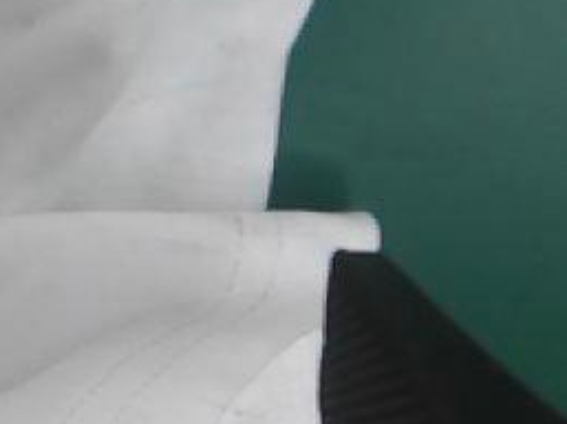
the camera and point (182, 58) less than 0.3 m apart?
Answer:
Yes.
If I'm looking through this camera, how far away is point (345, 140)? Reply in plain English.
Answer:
Its depth is about 0.172 m.
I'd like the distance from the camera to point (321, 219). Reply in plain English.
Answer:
I'd say 0.166 m.
